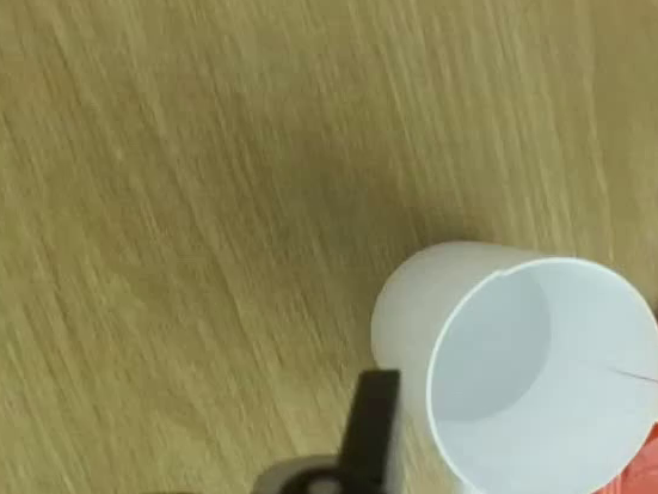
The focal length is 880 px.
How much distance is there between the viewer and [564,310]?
0.292 meters

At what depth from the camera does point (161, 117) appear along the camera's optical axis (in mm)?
288

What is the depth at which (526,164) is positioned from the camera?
12.30 inches

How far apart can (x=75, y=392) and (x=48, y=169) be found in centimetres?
6.9

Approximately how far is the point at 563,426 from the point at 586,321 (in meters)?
0.035

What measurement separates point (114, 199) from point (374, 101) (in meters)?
0.088

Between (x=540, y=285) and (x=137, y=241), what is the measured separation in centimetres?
13.5

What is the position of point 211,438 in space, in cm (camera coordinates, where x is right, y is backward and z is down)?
(-3.8, -30.0, 6.4)

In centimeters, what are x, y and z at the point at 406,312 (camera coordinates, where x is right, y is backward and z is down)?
(2.4, -26.4, 2.0)

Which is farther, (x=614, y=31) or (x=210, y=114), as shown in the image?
(x=614, y=31)

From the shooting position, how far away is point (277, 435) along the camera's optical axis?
30.4 centimetres

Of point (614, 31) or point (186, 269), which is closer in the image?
point (186, 269)

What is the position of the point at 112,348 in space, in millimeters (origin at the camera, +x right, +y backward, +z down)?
(-67, -292, 33)

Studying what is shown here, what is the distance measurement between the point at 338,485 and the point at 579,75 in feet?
0.774

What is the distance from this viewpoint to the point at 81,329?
28.9cm

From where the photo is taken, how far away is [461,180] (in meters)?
0.308

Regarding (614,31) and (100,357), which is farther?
(614,31)

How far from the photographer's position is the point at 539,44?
12.15 inches

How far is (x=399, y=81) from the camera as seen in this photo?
0.301 meters

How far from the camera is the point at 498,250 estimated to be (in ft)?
0.877

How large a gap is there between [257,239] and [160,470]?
0.082 metres
